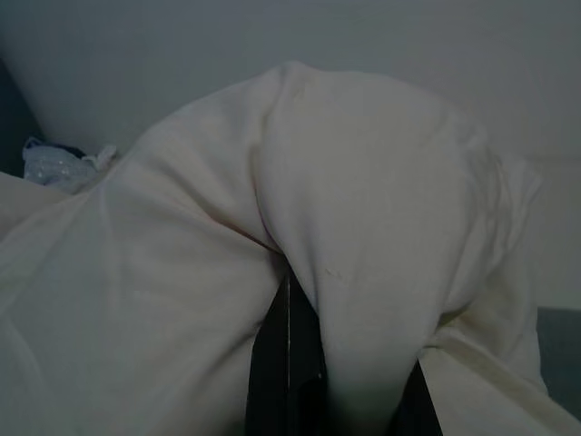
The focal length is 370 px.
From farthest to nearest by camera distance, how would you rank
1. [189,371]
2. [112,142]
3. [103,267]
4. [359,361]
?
[112,142] → [103,267] → [189,371] → [359,361]

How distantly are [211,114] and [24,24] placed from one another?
974mm

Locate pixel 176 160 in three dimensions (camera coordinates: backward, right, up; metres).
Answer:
(-0.129, -0.040, 0.019)

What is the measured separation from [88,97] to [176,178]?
0.924 metres

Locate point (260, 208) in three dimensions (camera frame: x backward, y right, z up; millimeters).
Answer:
(-104, -8, 2)

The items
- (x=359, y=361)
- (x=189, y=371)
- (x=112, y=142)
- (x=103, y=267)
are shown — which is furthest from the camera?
(x=112, y=142)

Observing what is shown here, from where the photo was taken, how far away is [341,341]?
68mm

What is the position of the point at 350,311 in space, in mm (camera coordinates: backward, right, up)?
(-70, 11, -18)

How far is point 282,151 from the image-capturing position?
0.104 meters

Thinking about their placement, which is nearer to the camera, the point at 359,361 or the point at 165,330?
the point at 359,361

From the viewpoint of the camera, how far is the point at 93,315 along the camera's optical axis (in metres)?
0.107

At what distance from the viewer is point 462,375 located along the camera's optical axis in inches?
4.03

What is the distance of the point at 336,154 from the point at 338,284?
40 millimetres

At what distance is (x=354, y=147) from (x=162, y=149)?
7.1 centimetres

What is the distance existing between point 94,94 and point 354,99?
0.940 meters

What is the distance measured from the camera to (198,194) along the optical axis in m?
0.121

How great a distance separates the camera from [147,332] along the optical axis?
9.9cm

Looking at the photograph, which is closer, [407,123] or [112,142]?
[407,123]

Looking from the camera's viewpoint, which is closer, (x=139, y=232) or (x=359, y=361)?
(x=359, y=361)

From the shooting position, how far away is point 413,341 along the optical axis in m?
0.068

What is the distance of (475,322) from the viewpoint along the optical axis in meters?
0.128

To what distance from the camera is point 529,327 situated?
13.3 centimetres

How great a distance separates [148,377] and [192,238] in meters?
0.042
